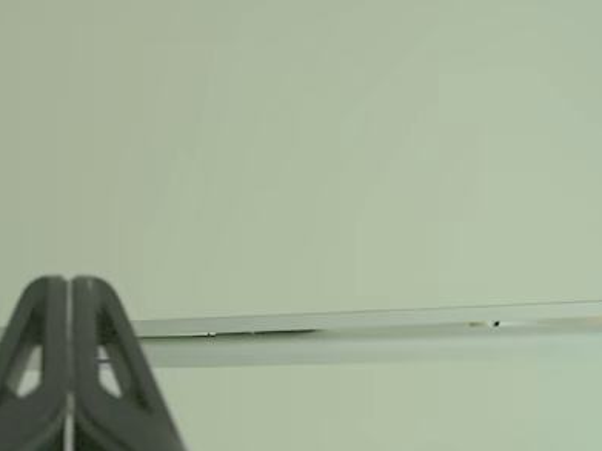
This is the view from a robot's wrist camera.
farther from lens, the surface at column 562, row 399 or the surface at column 151, row 62: The surface at column 562, row 399
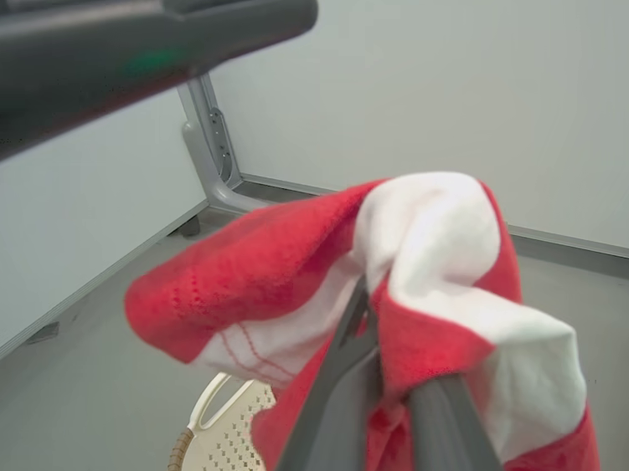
farther from lens, the surface at column 394, row 134 or the surface at column 190, row 332: The surface at column 394, row 134
